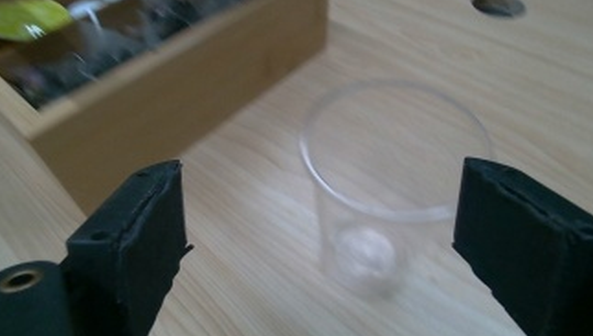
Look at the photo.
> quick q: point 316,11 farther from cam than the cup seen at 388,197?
yep
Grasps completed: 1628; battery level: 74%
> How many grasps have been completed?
1628 grasps have been completed.
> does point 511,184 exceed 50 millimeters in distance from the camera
yep
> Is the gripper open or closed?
It is open.
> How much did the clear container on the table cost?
Can't tell from the photo.
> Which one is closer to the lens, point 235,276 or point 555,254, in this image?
Point 555,254, by the look of it.
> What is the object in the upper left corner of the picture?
It is an open wooden box or drawer with some items inside.
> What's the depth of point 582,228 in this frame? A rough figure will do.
I'd estimate 67 millimeters.
